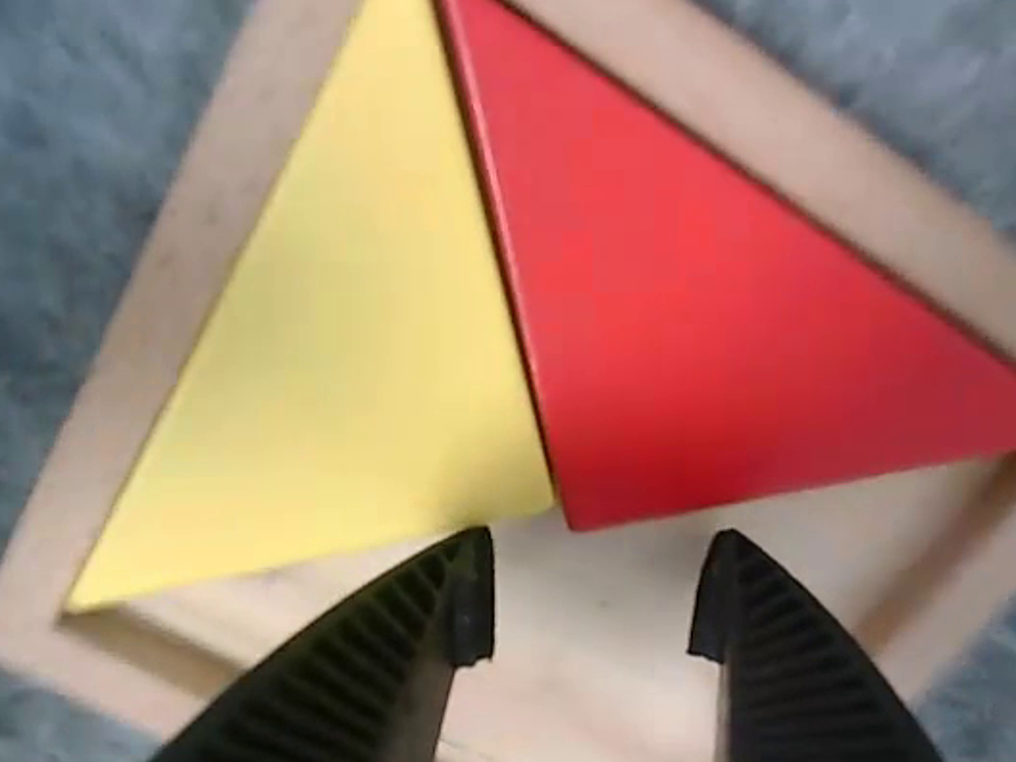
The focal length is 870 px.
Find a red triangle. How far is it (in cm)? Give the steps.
Pixel: (720, 356)
Opposite edges: (558, 486), (767, 191)
Apparent span = √((767 - 558)² + (486 - 191)²) = 362 px
Actual span ≈ 5.1 cm
Distance from the camera = focal length × actual span / apparent span = 870 × 5.1 / 362 = 12.3 cm
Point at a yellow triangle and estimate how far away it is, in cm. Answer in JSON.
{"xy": [349, 406], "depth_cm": 13.0}
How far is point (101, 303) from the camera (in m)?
0.134
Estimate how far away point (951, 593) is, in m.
0.138
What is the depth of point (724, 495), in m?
0.132
